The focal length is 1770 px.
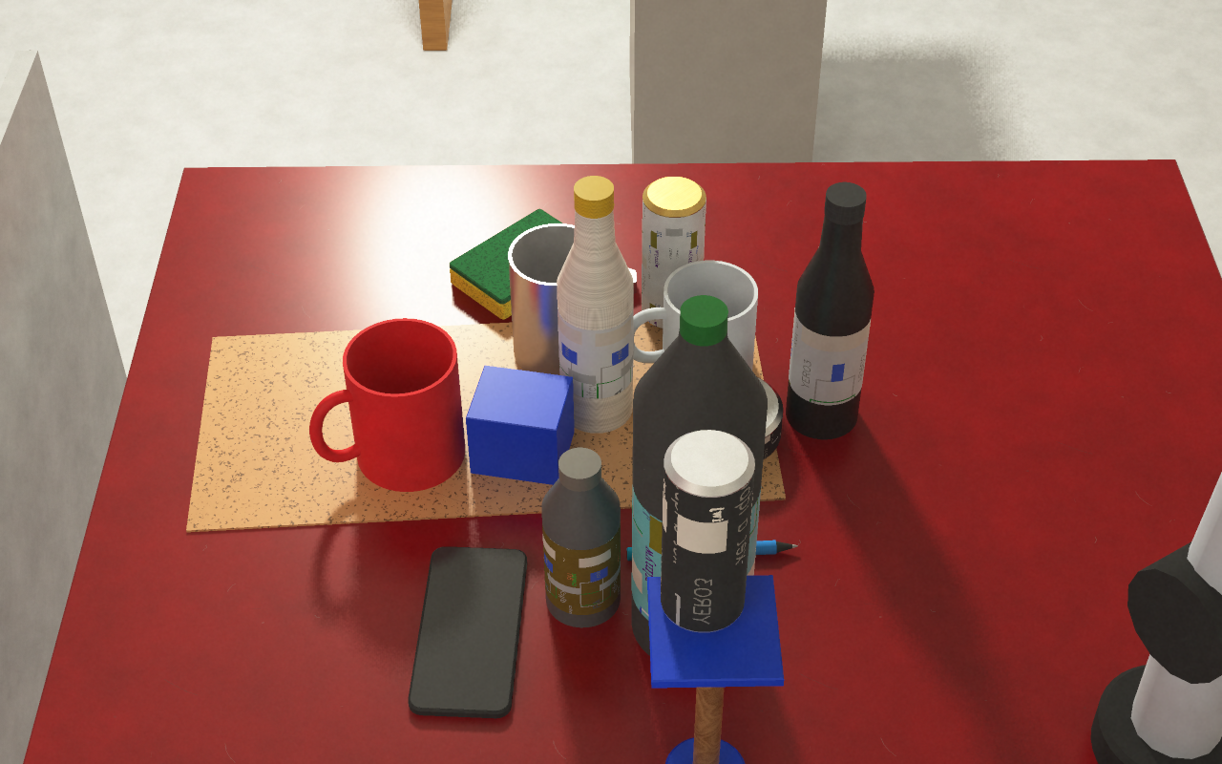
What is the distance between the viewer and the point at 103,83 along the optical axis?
3269mm

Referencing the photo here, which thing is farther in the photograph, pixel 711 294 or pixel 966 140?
pixel 966 140

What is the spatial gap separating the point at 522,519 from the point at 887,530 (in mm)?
286

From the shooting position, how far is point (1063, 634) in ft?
4.288

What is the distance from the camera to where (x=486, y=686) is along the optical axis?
1266 mm

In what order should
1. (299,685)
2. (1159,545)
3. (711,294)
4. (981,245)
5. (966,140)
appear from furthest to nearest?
1. (966,140)
2. (981,245)
3. (711,294)
4. (1159,545)
5. (299,685)

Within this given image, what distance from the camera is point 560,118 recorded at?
10.446ft

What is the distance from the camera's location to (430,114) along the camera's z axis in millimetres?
3196

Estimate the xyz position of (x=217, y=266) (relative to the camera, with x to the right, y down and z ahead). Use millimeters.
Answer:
(-359, -105, 1610)

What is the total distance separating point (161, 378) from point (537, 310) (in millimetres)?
332

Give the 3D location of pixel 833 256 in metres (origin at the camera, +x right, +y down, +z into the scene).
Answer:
(0.168, -0.095, 1.334)

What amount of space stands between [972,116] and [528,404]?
199.5 centimetres

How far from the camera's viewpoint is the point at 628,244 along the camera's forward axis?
163.0cm

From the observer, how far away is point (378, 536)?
1378 millimetres

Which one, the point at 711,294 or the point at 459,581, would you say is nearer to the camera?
the point at 459,581

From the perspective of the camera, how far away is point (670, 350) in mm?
1123

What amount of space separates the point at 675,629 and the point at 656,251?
46.1cm
